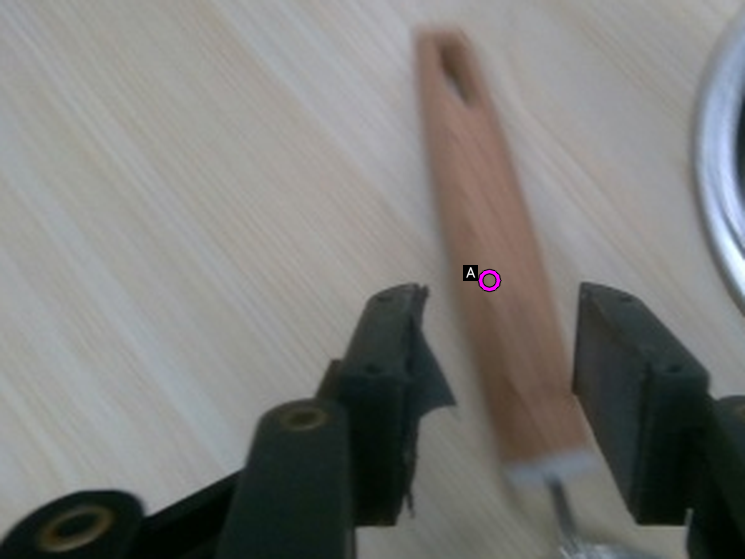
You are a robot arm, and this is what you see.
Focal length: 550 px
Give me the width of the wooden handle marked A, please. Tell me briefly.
It measures about 2.4 cm.

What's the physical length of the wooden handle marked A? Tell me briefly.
My estimate is 12.1 cm.

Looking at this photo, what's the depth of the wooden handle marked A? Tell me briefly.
I'd say 14.5 cm.

